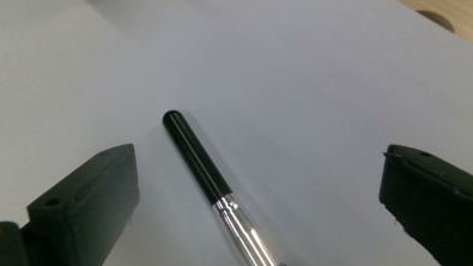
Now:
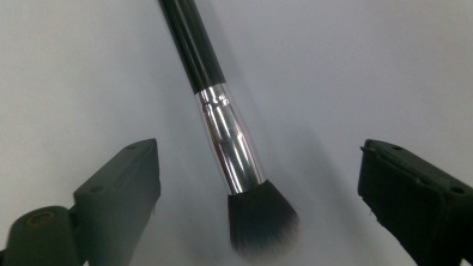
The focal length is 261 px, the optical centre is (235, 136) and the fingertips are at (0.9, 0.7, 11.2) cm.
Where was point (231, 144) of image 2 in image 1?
[247, 239]
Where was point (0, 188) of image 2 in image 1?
out of view
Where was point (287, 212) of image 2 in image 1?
out of view
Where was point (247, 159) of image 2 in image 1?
[263, 250]
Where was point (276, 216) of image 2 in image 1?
out of view
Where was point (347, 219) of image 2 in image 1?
out of view
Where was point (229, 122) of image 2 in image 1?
[242, 221]
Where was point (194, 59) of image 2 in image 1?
[207, 180]
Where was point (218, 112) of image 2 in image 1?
[231, 214]
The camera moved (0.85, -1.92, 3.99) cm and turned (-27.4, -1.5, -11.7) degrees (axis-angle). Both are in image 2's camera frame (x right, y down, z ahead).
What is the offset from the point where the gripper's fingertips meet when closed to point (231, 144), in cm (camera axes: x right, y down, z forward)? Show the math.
Same point in image 1: (247, 239)
Lens distortion: small
Corrected for the turn = (247, 239) rotated by (27.4, 1.5, 11.7) degrees = (246, 111)
Disparity in y = 111 − 144 = -33 px
Pixels from centre = 111 − 136 = -25 px
Depth = (focal length × move down − pixels from centre × move ahead) ÷ disparity = (261 × (-1.92) − (-25) × 3.99) ÷ (-33) = (-501.12 − (-99.75)) ÷ (-33) = -401.37 ÷ (-33) = 12.2 cm
Right of the camera = (x − centre x) × depth ÷ focal length = (231 − 235) × 12.2 ÷ 261 = -0.2 cm
Down from the camera = (y − centre y) × depth ÷ focal length = (144 − 136) × 12.2 ÷ 261 = 0.4 cm
From the fingertips = (right, down, depth) − fingertips = (-0.2, 0.4, 12.2) − (0.9, 0.7, 11.2) = (-1.1, -0.3, 1.0) cm
Between the fingers? maybe
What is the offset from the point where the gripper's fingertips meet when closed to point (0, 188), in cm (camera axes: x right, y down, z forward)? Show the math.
Same point in image 1: out of view, so can't triangulate
Estimated depth ≈ 14.4 cm
Right of the camera = (x − centre x) × depth ÷ focal length = (0 − 235) × 14.4 ÷ 261 = -13.0 cm
Down from the camera = (y − centre y) × depth ÷ focal length = (188 − 136) × 14.4 ÷ 261 = 2.9 cm
From the fingertips = (right, down, depth) − fingertips = (-13.0, 2.9, 14.4) − (0.9, 0.7, 11.2) = (-13.9, 2.2, 3.2) cm
Between the fingers? no
